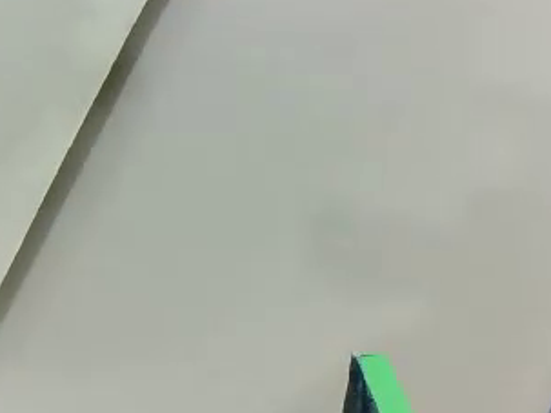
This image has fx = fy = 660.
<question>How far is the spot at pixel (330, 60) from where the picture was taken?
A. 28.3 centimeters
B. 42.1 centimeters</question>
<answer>B</answer>
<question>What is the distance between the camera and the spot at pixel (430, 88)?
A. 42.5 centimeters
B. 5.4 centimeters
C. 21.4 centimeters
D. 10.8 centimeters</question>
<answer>A</answer>
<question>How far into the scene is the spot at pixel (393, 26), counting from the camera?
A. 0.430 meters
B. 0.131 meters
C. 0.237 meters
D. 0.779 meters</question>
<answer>A</answer>
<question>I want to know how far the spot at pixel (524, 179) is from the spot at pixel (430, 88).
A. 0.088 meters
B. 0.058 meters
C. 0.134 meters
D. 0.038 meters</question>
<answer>A</answer>
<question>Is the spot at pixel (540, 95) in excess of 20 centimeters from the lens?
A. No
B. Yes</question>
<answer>B</answer>
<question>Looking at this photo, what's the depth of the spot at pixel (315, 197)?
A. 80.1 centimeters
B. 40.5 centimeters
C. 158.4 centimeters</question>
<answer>B</answer>
